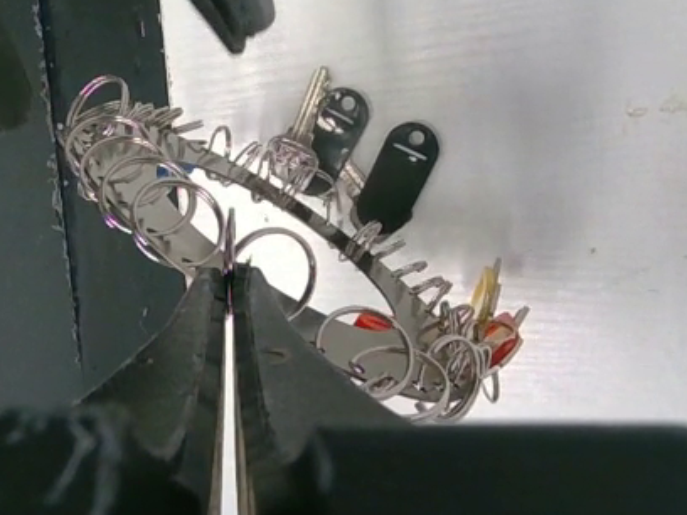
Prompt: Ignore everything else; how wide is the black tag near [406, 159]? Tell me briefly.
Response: The width across the black tag near [406, 159] works out to 22 millimetres.

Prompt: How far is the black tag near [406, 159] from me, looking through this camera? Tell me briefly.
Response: From the lens, the black tag near [406, 159] is about 300 millimetres away.

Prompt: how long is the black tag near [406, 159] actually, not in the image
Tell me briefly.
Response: At full length, the black tag near [406, 159] measures close to 44 millimetres.

